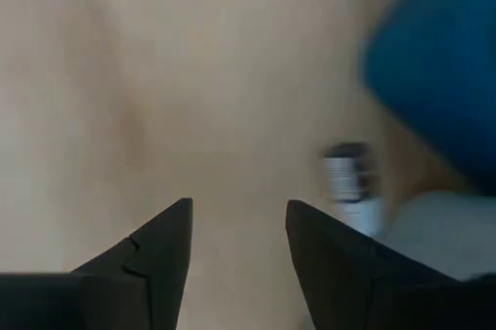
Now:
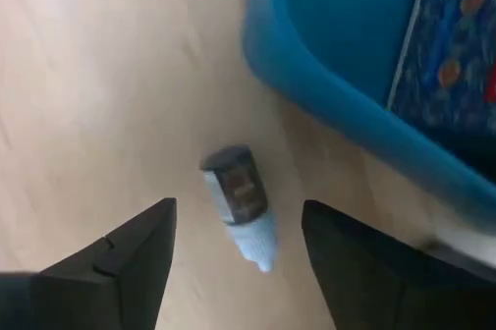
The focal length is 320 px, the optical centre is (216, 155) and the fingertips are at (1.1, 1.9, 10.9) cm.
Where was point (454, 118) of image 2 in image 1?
out of view
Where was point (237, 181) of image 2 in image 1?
[361, 166]
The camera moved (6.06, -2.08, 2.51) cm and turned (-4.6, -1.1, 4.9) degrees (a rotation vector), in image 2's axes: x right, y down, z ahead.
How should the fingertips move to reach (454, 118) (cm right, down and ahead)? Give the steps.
Same point in image 1: out of view, so can't triangulate
Estimated depth ≈ 9.5 cm
Right of the camera = (x - centre x) × depth / focal length = (454 - 216) × 9.5 / 320 = 7.1 cm
Down from the camera = (y - centre y) × depth / focal length = (118 - 155) × 9.5 / 320 = -1.1 cm
From the fingertips = (right, down, depth) - fingertips = (7.1, -1.1, 9.5) - (1.1, 1.9, 10.9) = (6.0, -3.0, -1.4) cm
Between the fingers? no
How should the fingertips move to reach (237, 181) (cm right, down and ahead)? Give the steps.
Same point in image 1: (361, 166)
Lens distortion: small
Without the rotation = (361, 166) rotated by (4.6, 1.1, -4.9) degrees = (368, 127)
Shift in x = 368 - 237 = 131 px
Pixels from centre = 368 - 216 = 152 px
Depth = (focal length × move right - pixels from centre × move ahead) / shift = (320 × 6.06 - 152 × 2.51) / 131 = (1939.2 - 381.52) / 131 = 1557.68 / 131 = 11.9 cm
Right of the camera = (x - centre x) × depth / focal length = (237 - 216) × 11.9 / 320 = 0.8 cm
Down from the camera = (y - centre y) × depth / focal length = (181 - 155) × 11.9 / 320 = 1.0 cm
From the fingertips = (right, down, depth) - fingertips = (0.8, 1.0, 11.9) - (1.1, 1.9, 10.9) = (-0.3, -0.9, 1.0) cm
Between the fingers? maybe
